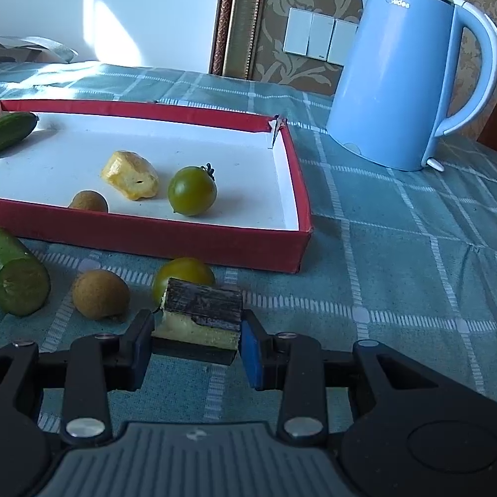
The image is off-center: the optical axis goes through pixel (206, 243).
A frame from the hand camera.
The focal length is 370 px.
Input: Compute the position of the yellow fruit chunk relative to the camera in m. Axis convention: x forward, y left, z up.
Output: (0.276, 0.048, 0.041)
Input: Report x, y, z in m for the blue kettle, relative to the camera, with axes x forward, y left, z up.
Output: (0.357, -0.241, 0.182)
